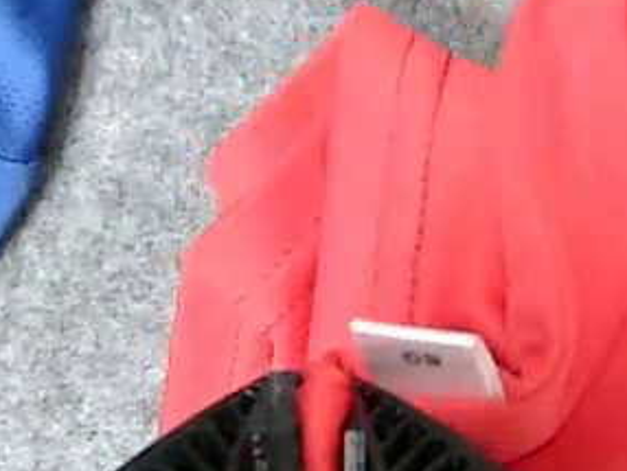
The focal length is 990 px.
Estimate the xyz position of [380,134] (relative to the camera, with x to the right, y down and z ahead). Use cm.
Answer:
(1.0, -1.5, 15.0)

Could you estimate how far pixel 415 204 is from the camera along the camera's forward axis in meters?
0.151

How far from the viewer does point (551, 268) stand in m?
0.150

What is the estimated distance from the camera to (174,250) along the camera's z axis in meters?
0.181

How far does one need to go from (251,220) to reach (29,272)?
4.7cm

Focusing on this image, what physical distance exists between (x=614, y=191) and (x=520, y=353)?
0.094ft

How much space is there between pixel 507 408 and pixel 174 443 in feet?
0.192

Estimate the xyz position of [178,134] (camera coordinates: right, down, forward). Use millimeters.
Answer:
(-24, -18, 175)

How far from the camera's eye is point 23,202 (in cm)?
17.8

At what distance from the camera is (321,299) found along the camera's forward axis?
156 mm

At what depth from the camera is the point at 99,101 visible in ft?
0.569

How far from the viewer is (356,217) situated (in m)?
0.152

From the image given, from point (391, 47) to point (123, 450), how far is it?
94mm

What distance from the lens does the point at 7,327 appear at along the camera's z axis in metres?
0.185

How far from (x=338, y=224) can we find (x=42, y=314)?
6.4cm

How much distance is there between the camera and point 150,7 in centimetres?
16.9

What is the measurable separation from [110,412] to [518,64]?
10.0 centimetres

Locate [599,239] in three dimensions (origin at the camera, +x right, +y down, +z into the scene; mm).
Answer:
(43, 1, 148)
